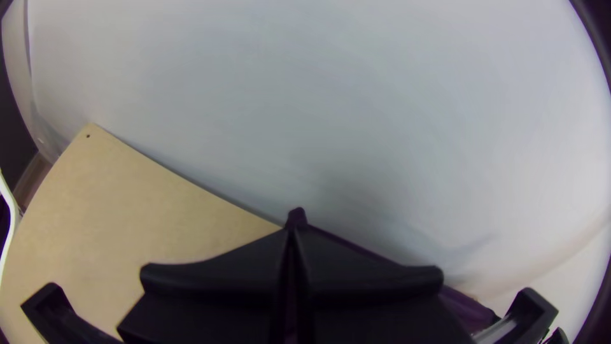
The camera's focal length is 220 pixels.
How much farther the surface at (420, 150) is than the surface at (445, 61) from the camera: 7.8 cm.
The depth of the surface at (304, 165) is 26.4 cm.
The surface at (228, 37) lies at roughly 15.8 cm from the camera.
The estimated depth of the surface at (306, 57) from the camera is 16.4 cm.
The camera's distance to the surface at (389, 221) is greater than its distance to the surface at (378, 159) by 8.3 cm.
